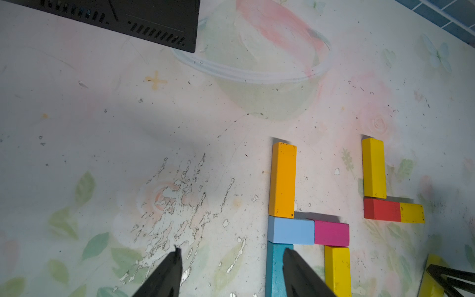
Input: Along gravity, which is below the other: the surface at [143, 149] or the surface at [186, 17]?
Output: The surface at [143, 149] is lower.
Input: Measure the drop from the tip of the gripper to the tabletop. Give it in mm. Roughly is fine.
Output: The tips are 106 mm up.
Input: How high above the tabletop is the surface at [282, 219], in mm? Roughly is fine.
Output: It's 15 mm up.
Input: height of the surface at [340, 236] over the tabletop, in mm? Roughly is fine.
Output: Its height is 15 mm.
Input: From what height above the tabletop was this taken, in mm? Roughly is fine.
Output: The camera is at 203 mm.
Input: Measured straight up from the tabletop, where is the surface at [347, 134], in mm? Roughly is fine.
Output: Its height is 0 mm.
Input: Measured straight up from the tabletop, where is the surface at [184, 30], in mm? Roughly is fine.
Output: Its height is 30 mm.
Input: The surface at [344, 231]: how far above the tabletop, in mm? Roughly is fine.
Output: It's 15 mm up.
